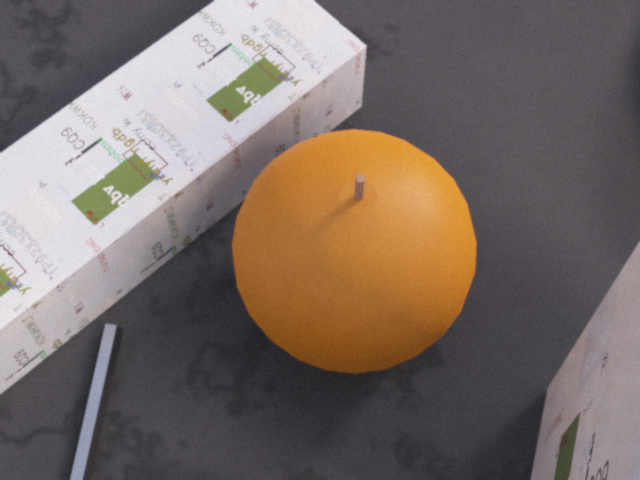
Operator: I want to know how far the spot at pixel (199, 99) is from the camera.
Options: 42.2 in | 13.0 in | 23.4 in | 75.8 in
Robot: 13.0 in
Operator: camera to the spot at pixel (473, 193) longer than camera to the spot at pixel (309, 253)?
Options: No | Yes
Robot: Yes
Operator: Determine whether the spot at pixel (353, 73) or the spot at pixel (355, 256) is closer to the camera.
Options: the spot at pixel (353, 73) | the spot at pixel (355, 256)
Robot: the spot at pixel (355, 256)
